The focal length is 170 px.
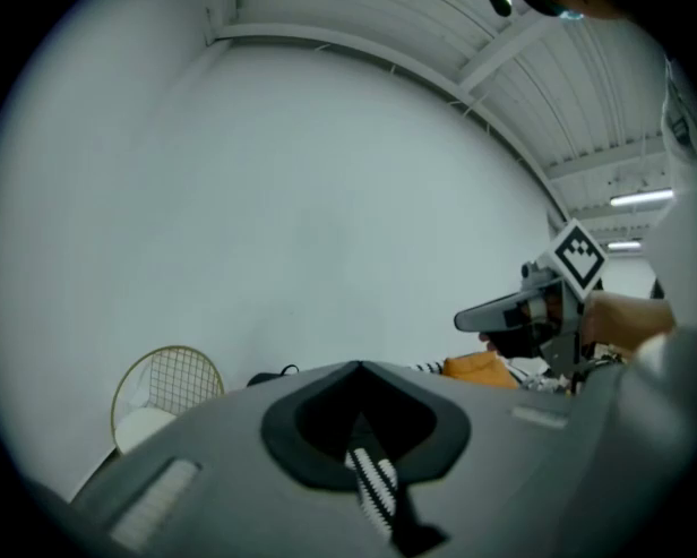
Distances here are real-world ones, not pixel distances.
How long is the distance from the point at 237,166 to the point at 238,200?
18.0 centimetres

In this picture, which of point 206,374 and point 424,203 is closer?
point 206,374

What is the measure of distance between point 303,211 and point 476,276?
1.12 m

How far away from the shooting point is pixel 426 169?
2.911 ft

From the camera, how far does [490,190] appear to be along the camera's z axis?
3.469ft

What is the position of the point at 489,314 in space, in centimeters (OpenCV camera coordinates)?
(16.0, 4.0, 15.9)

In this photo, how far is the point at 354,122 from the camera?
782 millimetres

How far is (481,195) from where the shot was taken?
3.341ft

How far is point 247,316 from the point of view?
2.169 feet

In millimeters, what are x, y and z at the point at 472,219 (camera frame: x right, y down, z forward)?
(839, -411, 977)

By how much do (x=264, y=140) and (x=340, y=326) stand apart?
3.218 ft

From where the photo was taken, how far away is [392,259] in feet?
2.69

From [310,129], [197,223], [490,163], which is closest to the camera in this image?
[197,223]

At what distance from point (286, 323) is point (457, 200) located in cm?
122.5

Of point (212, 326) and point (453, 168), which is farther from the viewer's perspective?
point (453, 168)

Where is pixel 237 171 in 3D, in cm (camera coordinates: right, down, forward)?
(-51.3, -49.7, 63.3)

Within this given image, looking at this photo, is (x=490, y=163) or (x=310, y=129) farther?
(x=490, y=163)

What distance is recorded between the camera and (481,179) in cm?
103.0

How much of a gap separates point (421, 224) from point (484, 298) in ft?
2.32

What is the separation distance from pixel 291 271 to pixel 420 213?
735mm

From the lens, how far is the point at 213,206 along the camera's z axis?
0.60 meters

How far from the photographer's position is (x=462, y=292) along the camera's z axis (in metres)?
0.94

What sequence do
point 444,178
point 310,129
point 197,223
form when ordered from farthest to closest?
point 444,178, point 310,129, point 197,223
